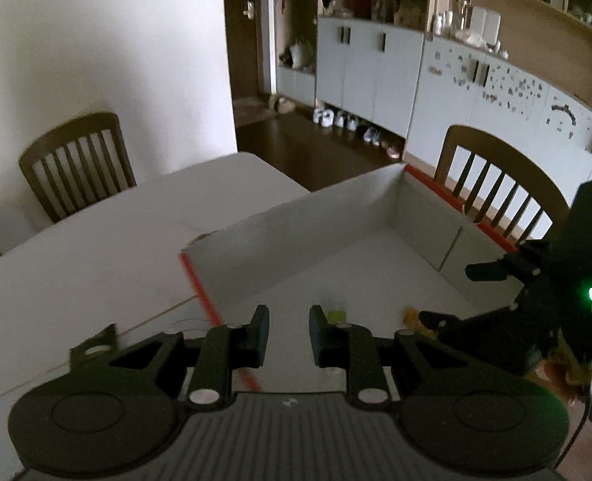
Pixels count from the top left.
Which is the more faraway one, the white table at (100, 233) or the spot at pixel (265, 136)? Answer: The spot at pixel (265, 136)
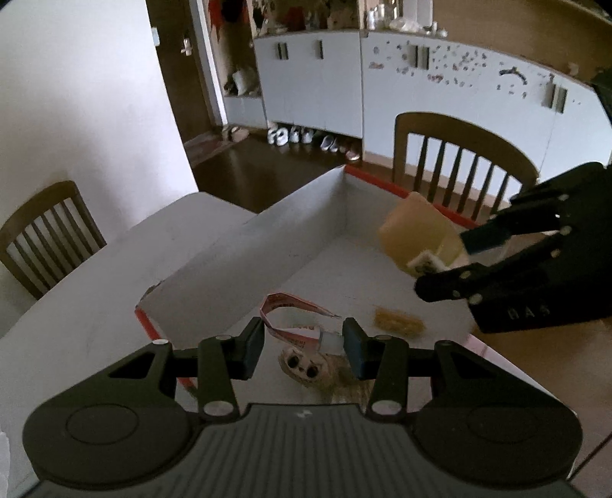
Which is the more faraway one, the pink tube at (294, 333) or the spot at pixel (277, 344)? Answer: The spot at pixel (277, 344)
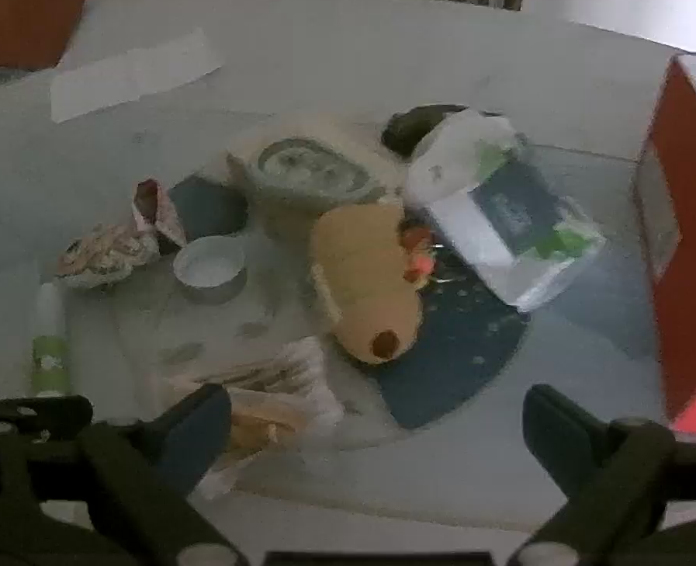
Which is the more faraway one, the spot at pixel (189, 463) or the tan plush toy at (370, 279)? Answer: The tan plush toy at (370, 279)
